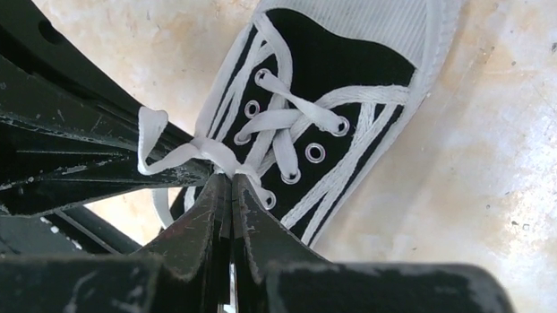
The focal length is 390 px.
Measure the sideways offset of the shoe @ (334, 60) from the jaws. Give it in centimetres. Format: JSON Positive means right.
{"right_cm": 4.4}
what is distance of the shoe to the camera
Give it in centimetres. Format: JSON
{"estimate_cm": 16.6}
